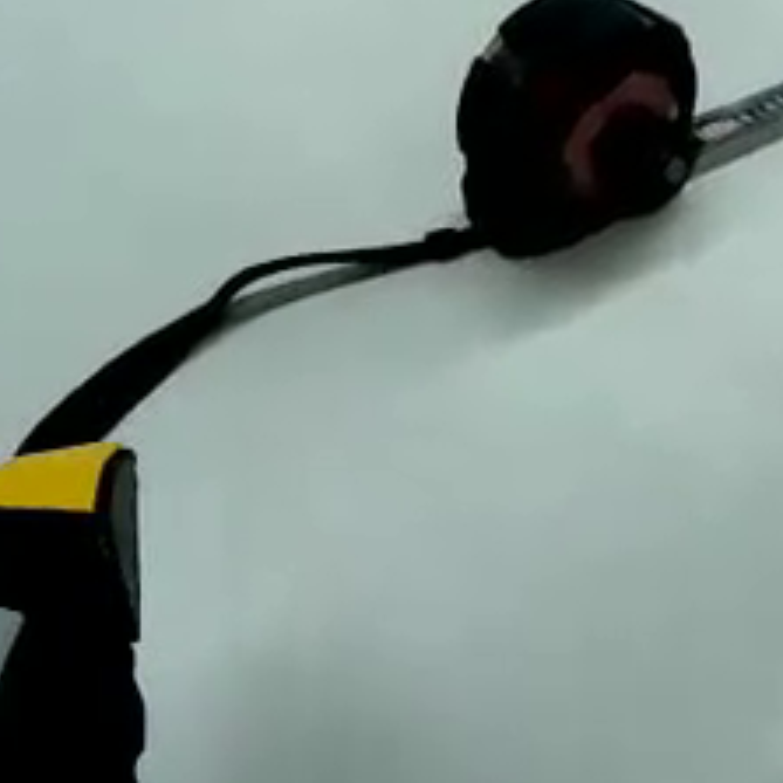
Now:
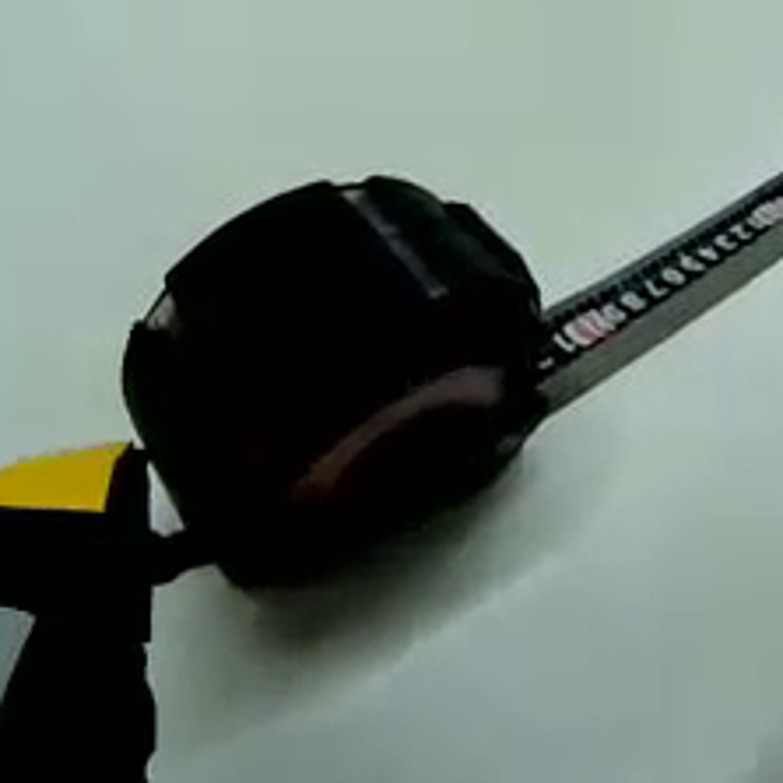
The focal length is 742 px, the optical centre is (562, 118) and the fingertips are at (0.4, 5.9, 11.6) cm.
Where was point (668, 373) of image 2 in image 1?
[772, 165]
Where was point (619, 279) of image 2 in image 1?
[736, 106]
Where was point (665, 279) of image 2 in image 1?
[766, 108]
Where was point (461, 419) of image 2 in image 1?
[652, 128]
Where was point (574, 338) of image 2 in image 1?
[709, 134]
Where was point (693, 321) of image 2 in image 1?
out of view
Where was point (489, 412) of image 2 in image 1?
[667, 128]
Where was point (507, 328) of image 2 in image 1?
[682, 60]
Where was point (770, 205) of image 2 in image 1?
out of view
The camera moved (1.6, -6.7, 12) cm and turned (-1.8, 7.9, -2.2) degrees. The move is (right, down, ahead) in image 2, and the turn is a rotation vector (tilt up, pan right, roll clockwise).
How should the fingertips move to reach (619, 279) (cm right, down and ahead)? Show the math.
Match in image 1: (736, 106)
Lens distortion: small
Without the rotation = (736, 106) rotated by (1.8, -7.9, 2.2) degrees = (632, 88)
Parallax in y = 88 - 279 = -191 px
Pixels from centre = 88 - 118 = -30 px
Depth = (focal length * move down - pixels from centre * move ahead) / parallax = (742 * (-6.7) - (-30) * 12) / (-191) = (-4971.4 - (-360)) / (-191) = -4611.4 / (-191) = 24.1 cm
Right of the camera = (x - centre x) * depth / focal length = (619 - 562) * 24.1 / 742 = 1.9 cm
Down from the camera = (y - centre y) * depth / focal length = (279 - 118) * 24.1 / 742 = 5.2 cm
Offset = (right, down, depth) - fingertips = (1.9, 5.2, 24.1) - (0.4, 5.9, 11.6) = (1.5, -0.7, 12.5) cm
Between the fingers? no
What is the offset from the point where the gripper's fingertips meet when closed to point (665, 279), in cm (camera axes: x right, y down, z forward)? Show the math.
Match in image 1: (766, 108)
Lens distortion: small
Without the rotation = (766, 108) rotated by (1.8, -7.9, 2.2) degrees = (660, 91)
Parallax in y = 91 - 279 = -188 px
Pixels from centre = 91 - 118 = -27 px
Depth = (focal length * move down - pixels from centre * move ahead) / parallax = (742 * (-6.7) - (-27) * 12) / (-188) = (-4971.4 - (-324)) / (-188) = -4647.4 / (-188) = 24.7 cm
Right of the camera ~ 3.5 cm
Down from the camera ~ 5.5 cm
Offset = (right, down, depth) - fingertips = (3.5, 5.5, 24.7) - (0.4, 5.9, 11.6) = (3.1, -0.4, 13.1) cm
Between the fingers? no
